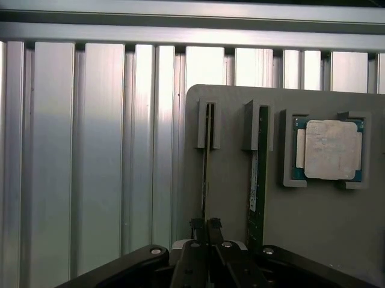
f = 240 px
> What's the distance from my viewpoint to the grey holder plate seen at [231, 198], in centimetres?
18.2
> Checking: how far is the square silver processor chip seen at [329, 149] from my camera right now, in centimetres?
17.1
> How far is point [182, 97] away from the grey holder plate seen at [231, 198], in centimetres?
8.9
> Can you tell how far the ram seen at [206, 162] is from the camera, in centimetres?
16.8
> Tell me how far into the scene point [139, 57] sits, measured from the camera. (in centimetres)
18.9
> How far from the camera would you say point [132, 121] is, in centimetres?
18.9
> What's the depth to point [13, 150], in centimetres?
18.5
